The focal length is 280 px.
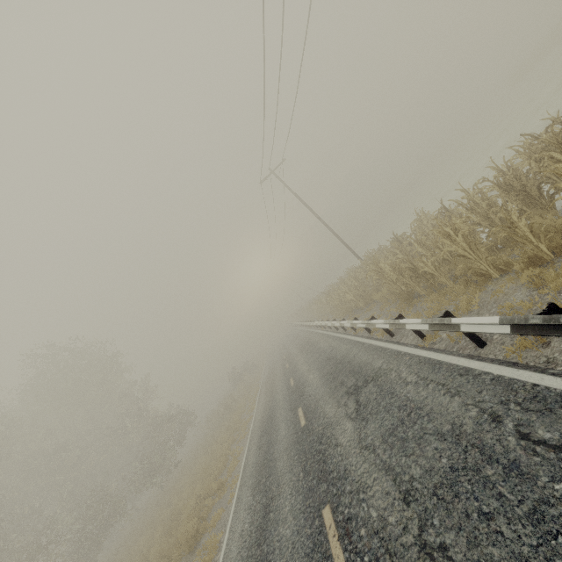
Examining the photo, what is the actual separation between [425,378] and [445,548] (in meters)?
3.09

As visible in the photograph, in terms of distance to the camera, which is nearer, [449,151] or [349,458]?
[349,458]

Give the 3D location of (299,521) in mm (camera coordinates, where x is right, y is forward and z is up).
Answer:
(367, 5461, -4667)

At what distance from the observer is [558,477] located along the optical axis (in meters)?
2.68

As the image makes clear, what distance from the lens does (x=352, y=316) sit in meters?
16.8

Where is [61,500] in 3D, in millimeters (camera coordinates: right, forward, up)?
(-16386, 21016, -16451)

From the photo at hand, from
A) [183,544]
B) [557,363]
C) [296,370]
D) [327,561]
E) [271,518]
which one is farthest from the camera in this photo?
[296,370]

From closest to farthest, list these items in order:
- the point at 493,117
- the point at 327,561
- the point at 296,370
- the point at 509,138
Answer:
the point at 327,561
the point at 296,370
the point at 509,138
the point at 493,117

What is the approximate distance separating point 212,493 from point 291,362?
9715 mm

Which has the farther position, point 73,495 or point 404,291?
point 73,495

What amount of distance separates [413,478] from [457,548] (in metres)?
1.13

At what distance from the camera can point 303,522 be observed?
5.32 m

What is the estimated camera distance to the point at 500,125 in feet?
96.8

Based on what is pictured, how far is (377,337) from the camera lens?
10336 mm

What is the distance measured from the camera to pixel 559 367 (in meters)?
3.68

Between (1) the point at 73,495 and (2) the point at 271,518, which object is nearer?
(2) the point at 271,518

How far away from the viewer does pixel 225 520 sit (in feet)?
31.3

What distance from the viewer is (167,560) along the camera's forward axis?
1077 centimetres

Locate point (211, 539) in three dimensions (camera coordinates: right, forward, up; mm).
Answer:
(-2308, 9289, -8549)

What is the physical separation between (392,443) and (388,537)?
152cm
